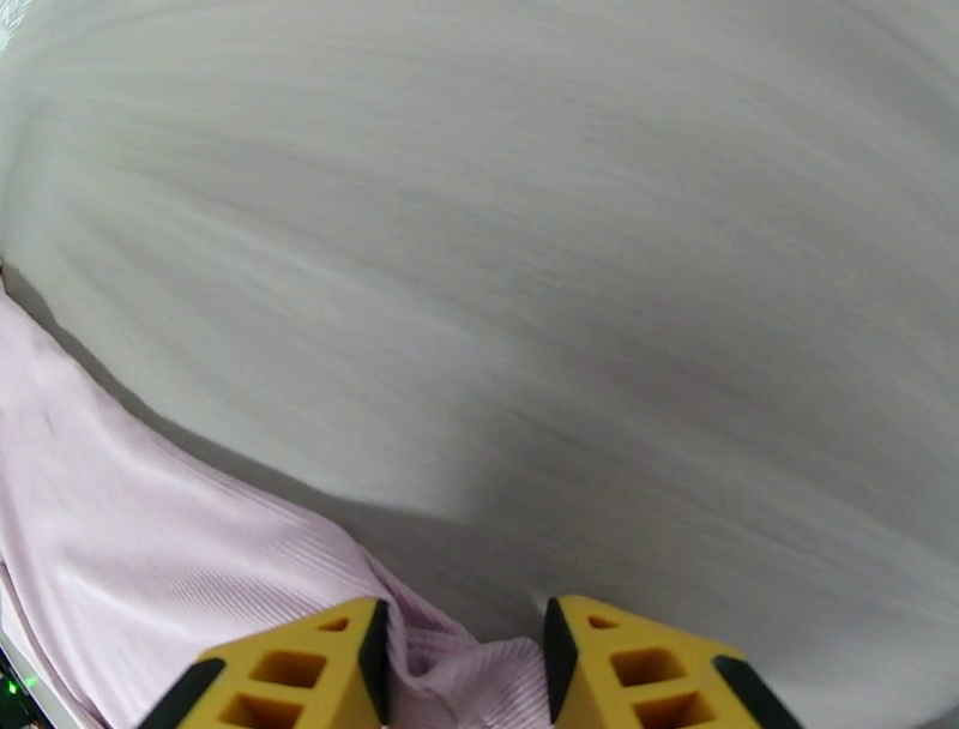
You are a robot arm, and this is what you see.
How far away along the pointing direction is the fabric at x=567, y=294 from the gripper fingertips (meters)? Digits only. 0.031
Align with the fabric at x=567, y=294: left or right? right
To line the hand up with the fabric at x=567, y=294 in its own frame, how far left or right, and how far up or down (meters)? right 0.015, up 0.055
